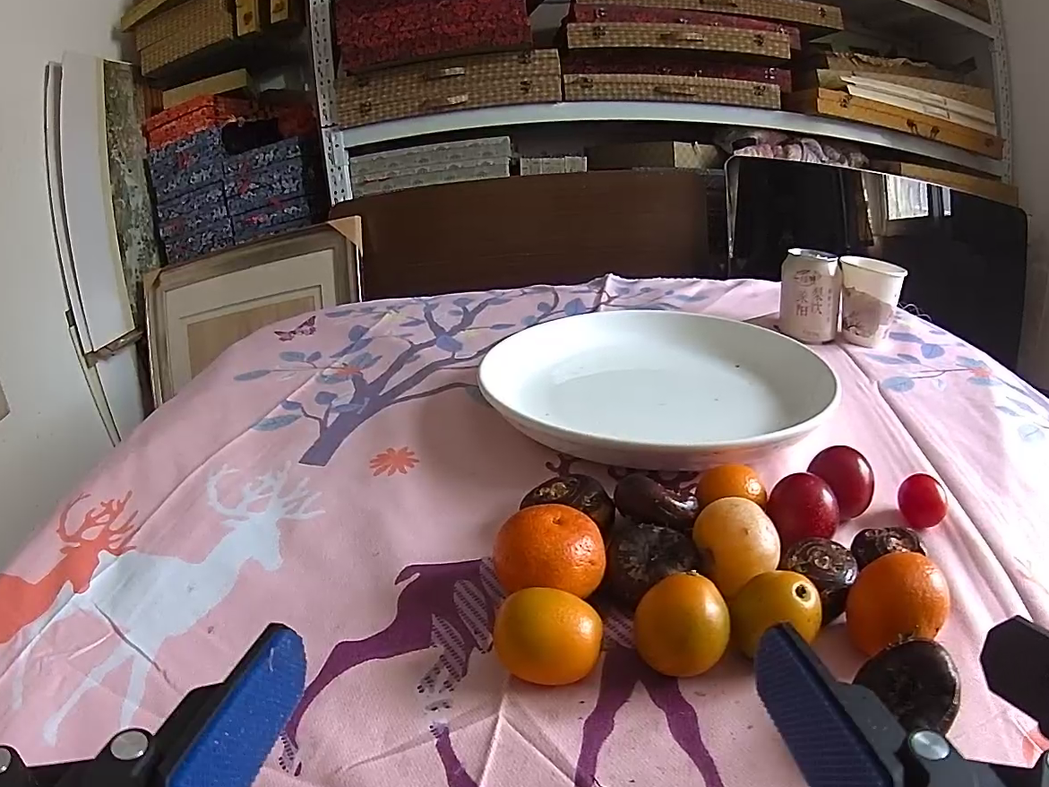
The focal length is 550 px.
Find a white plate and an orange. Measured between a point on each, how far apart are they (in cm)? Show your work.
White plate: at (638, 389), depth ≈ 40.0 cm
Orange: at (554, 548), depth ≈ 21.3 cm
Offset across the image ≈ 11.6 cm
Depth offset = 40.0 - 21.3 = 18.7 cm
Distance = sqrt(offset across the image^2 + depth offset^2) = sqrt(11.6^2 + 18.7^2) = 22.0 cm
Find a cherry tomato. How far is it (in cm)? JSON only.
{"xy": [922, 498], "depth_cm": 24.1}
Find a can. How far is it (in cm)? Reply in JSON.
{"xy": [807, 272], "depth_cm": 46.2}
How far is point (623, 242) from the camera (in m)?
1.168
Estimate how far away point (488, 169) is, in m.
1.164
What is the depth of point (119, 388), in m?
1.176
